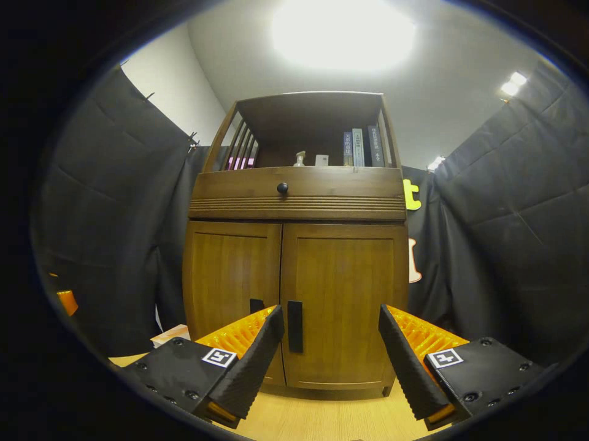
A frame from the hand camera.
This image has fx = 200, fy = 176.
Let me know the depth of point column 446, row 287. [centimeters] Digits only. 81.0
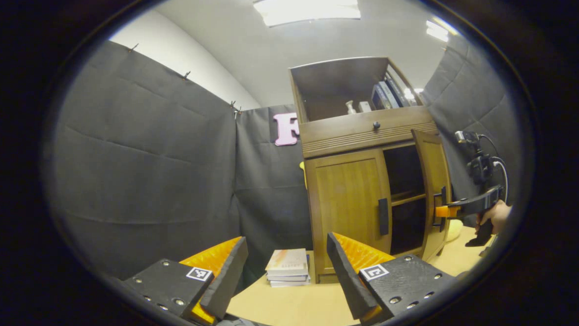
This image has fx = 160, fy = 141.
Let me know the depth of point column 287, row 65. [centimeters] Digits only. 208.7
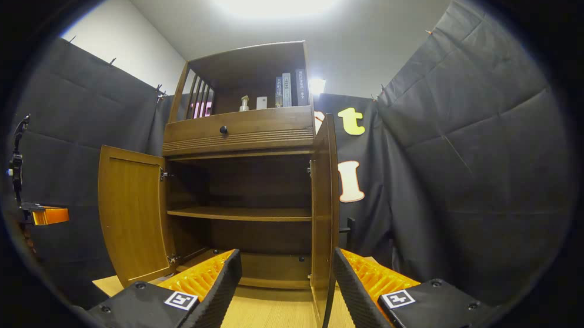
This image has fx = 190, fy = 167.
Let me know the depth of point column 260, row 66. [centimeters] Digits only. 81.6
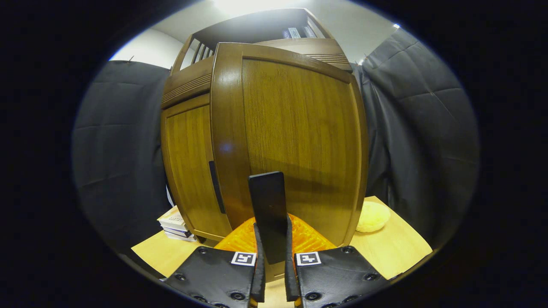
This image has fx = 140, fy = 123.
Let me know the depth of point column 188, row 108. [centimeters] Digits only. 29.8
